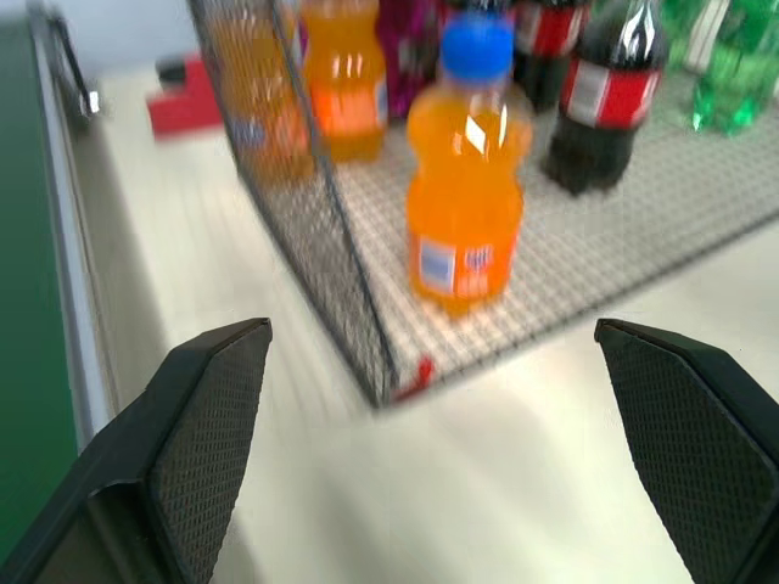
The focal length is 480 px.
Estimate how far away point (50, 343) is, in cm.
19.8
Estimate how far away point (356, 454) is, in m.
0.243
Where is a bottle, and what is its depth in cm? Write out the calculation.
Location: (469, 183)
Endpoints: (416, 160), (518, 172)
Size in the image = √((518 − 416)² + (172 − 160)²) = 103 px
Physical size ≈ 5.0 cm
Depth = focal length × physical size ÷ size in the image = 480 × 5.0 ÷ 103 = 23.3 cm
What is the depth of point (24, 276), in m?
0.228
